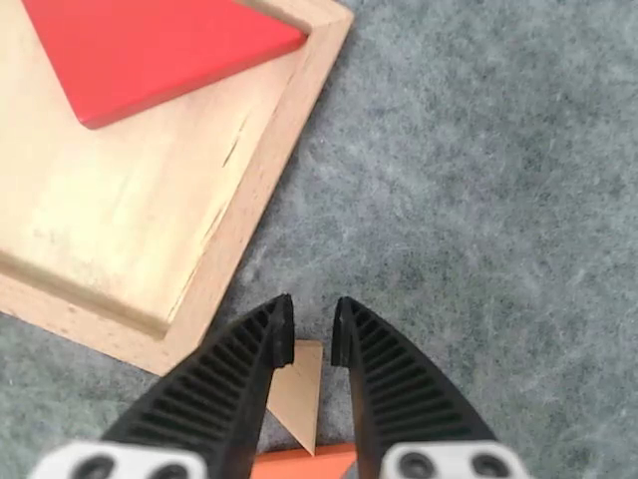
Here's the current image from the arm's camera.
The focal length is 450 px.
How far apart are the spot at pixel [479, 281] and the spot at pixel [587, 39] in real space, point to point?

Around 9.3cm.

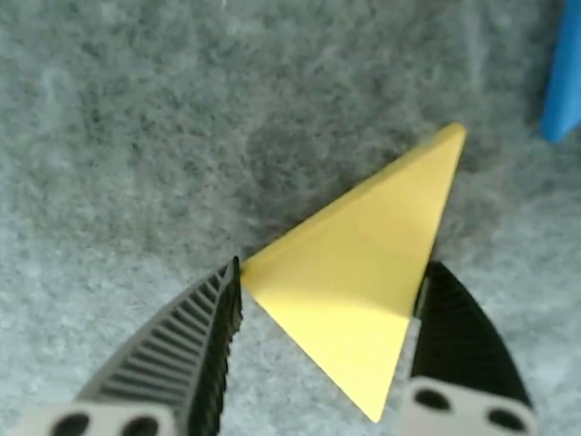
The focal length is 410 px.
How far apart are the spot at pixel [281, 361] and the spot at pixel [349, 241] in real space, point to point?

Around 5.4cm.

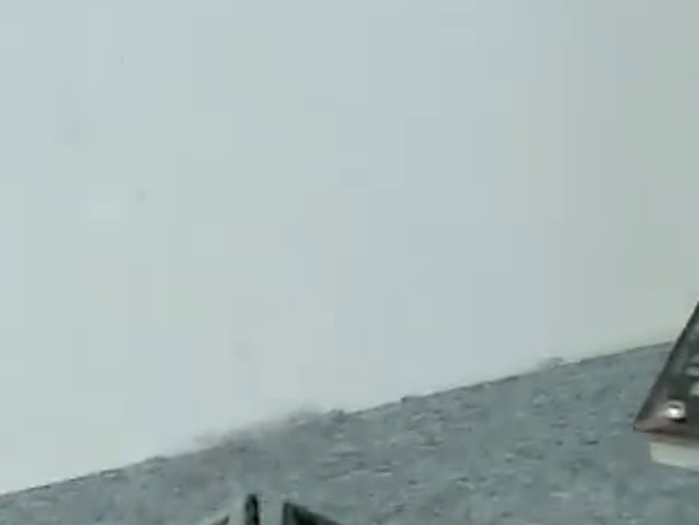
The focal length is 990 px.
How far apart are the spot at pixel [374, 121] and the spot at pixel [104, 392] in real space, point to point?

Around 17.2cm.

